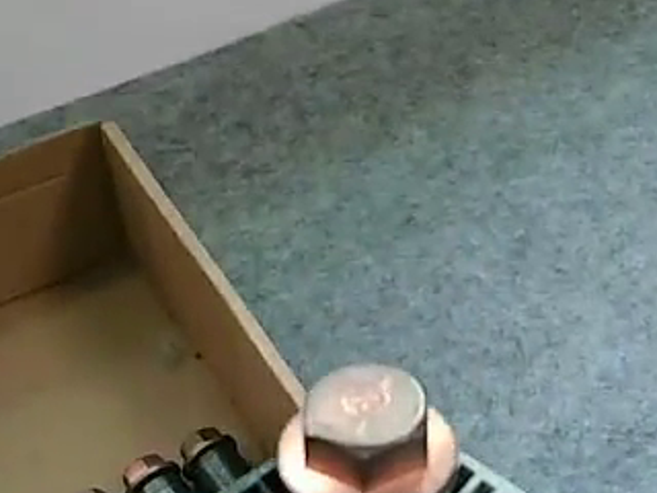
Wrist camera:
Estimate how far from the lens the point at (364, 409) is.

0.114 m

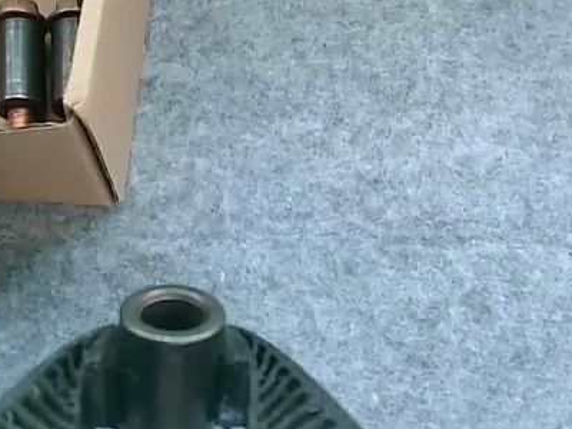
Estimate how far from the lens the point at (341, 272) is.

0.220 m

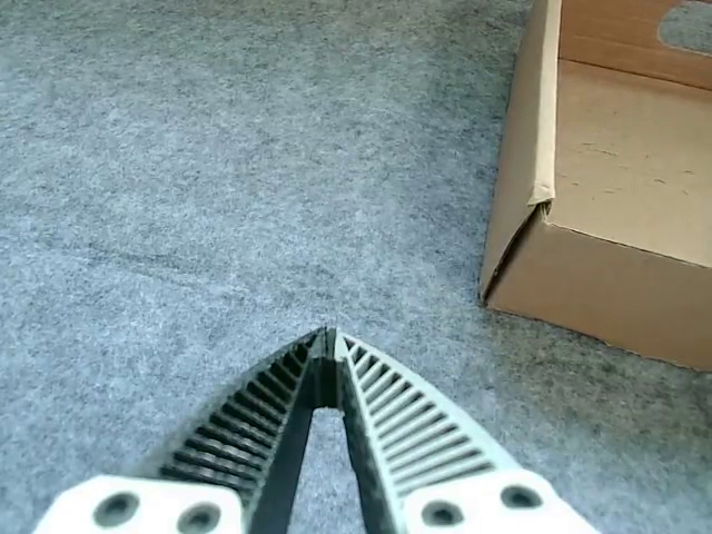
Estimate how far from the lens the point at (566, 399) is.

0.178 m

